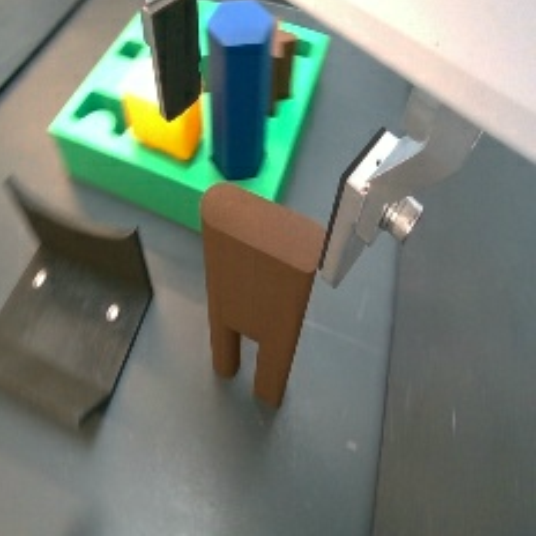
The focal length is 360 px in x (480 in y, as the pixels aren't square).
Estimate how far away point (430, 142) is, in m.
0.09
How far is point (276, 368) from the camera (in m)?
0.24
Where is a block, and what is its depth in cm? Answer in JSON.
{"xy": [241, 31], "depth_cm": 25.3}
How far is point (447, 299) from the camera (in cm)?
28.2
